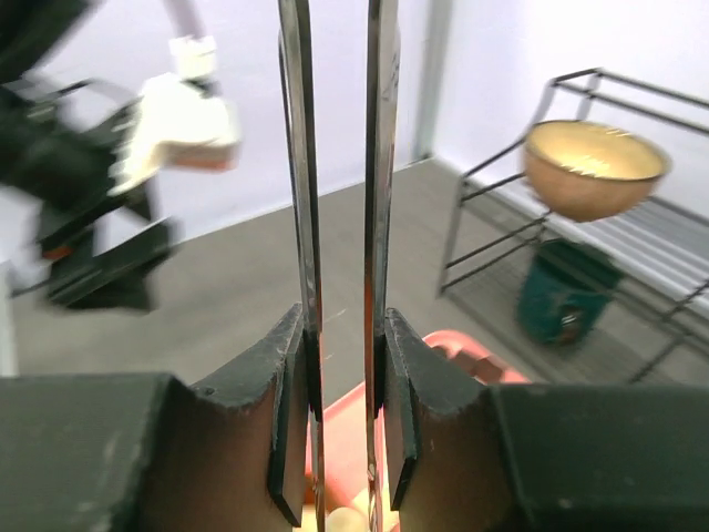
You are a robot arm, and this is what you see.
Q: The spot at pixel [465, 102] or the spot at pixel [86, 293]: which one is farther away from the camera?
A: spot at pixel [465, 102]
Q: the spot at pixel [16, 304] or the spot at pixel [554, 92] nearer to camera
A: spot at pixel [16, 304]
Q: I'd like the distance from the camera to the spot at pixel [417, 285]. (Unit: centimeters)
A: 56.1
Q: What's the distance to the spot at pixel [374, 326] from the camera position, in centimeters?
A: 11.0
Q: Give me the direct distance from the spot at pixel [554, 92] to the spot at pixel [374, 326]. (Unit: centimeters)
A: 64.1
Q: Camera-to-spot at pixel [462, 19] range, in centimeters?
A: 71.2
